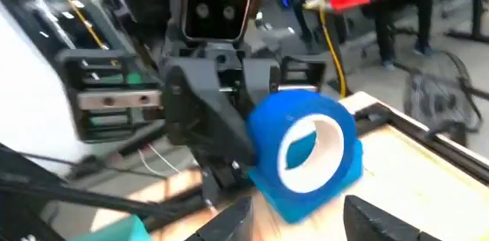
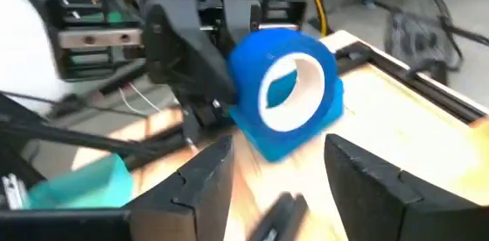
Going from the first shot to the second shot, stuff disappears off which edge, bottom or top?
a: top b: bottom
a
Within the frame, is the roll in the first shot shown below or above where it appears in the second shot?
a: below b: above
a
